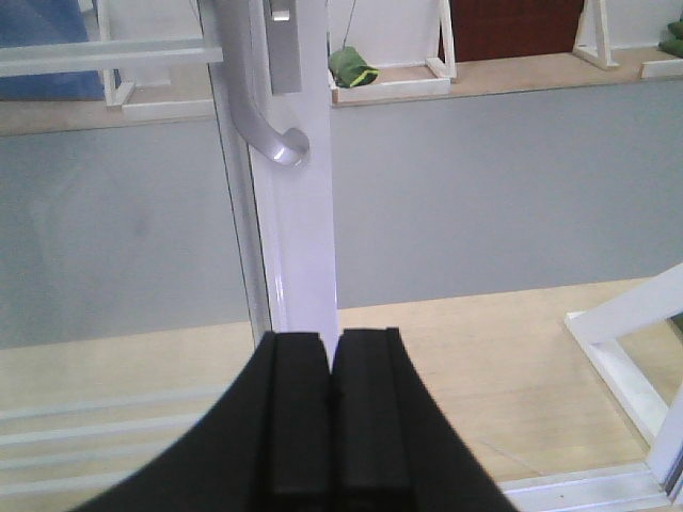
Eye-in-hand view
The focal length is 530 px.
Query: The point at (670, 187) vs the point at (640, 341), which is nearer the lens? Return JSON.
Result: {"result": "point at (640, 341)"}
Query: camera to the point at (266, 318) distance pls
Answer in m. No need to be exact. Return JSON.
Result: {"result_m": 0.6}
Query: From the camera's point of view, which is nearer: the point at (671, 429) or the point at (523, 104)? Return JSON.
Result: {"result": "point at (671, 429)"}
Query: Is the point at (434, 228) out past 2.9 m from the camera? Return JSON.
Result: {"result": false}
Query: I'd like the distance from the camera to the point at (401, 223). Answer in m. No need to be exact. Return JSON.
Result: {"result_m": 1.8}
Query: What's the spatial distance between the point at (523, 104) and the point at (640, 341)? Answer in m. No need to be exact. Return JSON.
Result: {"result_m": 1.5}
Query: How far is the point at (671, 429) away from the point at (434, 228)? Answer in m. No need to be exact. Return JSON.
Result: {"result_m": 0.9}
